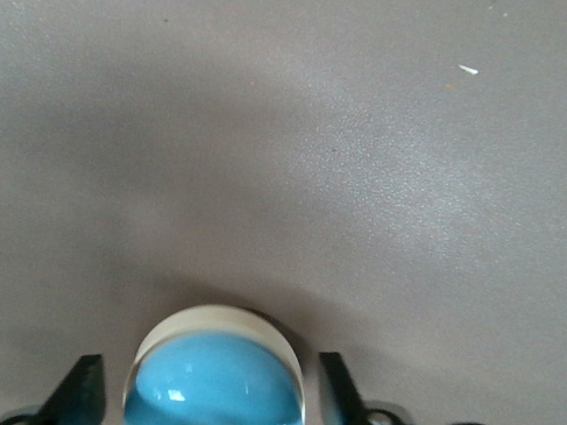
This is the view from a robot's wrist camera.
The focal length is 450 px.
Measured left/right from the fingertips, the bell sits 0.3 cm right.
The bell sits 13.1 cm from the camera.
